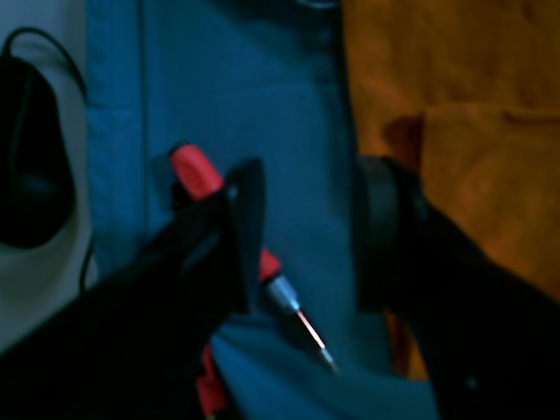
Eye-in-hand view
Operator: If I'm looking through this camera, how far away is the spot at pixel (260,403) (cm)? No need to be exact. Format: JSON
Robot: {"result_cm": 19}
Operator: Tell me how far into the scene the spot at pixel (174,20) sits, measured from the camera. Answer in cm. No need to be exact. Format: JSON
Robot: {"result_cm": 21}
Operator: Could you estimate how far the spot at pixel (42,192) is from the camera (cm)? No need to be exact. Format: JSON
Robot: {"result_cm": 22}
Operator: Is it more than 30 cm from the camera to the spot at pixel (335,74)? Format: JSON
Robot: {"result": false}
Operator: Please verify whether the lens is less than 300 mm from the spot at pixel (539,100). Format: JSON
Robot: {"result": true}
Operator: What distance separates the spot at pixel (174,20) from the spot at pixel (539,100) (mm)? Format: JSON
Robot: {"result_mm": 188}
